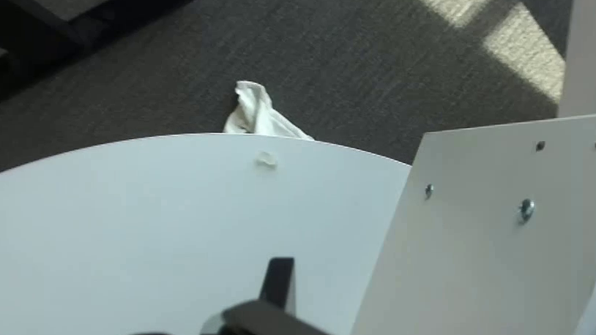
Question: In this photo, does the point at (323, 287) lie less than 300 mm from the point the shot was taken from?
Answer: nope

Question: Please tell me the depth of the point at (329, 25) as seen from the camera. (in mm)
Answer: 1294 mm

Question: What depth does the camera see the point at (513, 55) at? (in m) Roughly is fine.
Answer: 1.37 m

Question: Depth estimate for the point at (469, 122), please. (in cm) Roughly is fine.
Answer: 136 cm

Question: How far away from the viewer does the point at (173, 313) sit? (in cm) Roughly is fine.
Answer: 48 cm

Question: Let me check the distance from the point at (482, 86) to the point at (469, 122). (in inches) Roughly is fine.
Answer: 4 in

